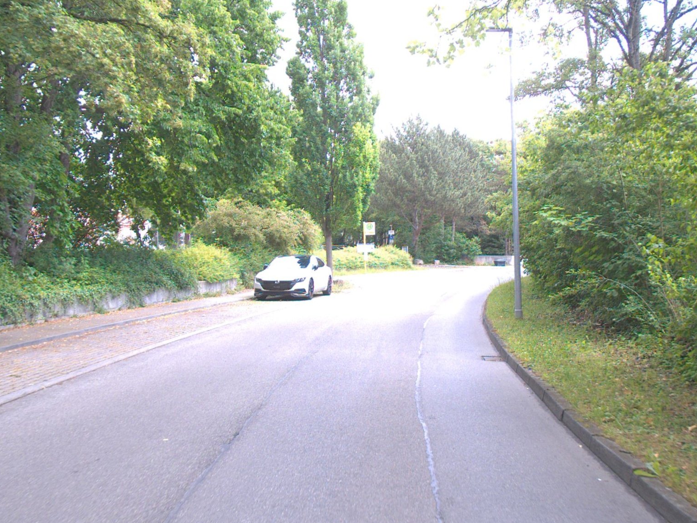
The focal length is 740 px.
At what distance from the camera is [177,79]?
1178 centimetres

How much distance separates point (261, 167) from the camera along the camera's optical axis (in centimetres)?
2196

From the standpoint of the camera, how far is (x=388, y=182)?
70.5 m

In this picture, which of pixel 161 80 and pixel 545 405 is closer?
pixel 545 405

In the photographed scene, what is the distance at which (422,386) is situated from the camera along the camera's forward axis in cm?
870

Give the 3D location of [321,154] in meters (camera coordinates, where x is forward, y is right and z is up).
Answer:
(29.69, -1.06, 4.11)

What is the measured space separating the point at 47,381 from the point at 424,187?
63467 millimetres

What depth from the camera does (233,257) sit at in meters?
30.0

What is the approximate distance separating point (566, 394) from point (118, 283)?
13.8 metres

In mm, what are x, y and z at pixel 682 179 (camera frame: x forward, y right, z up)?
(8364, 3802, 894)

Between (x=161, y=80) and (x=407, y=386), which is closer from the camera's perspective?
(x=407, y=386)

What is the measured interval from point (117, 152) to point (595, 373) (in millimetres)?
18752

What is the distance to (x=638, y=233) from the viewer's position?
1265 centimetres

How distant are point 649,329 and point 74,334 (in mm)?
9694

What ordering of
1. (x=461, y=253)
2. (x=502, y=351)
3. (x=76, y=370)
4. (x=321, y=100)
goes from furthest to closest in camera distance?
(x=461, y=253), (x=321, y=100), (x=502, y=351), (x=76, y=370)

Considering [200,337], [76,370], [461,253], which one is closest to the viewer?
[76,370]

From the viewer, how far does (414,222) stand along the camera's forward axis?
76.7 m

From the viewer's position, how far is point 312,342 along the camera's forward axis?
12831 millimetres

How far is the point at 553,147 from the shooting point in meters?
16.0

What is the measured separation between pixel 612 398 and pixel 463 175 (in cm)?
6901

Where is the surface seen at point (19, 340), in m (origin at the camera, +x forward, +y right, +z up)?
(12.12, -5.36, -1.22)

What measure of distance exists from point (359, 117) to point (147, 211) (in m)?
9.41
